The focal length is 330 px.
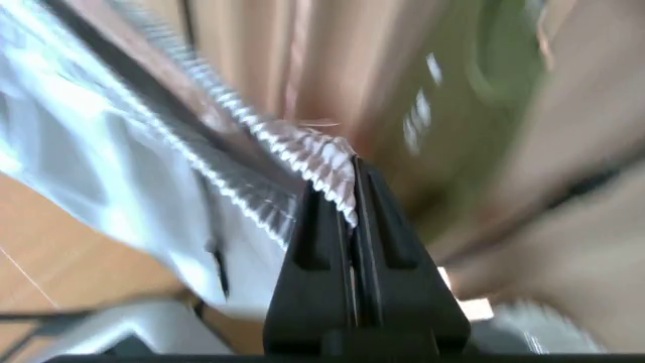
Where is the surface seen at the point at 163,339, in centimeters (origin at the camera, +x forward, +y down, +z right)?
(67.6, 33.2, -32.7)

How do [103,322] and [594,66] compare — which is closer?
[594,66]

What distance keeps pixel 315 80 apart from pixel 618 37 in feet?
1.76

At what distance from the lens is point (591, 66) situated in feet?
1.46

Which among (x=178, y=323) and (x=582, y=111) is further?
(x=178, y=323)

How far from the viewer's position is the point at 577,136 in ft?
1.76

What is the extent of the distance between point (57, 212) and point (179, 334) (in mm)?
716

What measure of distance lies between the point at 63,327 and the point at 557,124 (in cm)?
105.0

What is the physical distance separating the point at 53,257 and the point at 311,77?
3.196 feet

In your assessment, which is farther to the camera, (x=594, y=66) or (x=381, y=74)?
(x=381, y=74)

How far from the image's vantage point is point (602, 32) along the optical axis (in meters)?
0.41

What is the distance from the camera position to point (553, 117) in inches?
20.89

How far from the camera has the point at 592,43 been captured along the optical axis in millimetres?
422

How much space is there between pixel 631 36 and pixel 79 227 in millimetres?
1391

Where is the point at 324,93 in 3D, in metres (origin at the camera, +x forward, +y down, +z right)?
(0.791, -0.215, 0.011)

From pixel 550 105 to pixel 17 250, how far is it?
1433 millimetres

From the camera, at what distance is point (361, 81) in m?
0.69

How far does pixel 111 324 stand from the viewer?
67.8 centimetres

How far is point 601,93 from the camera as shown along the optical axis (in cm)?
46.6

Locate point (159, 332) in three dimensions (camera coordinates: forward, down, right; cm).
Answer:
(68.4, 32.0, -34.0)

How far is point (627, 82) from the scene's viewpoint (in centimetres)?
44.0
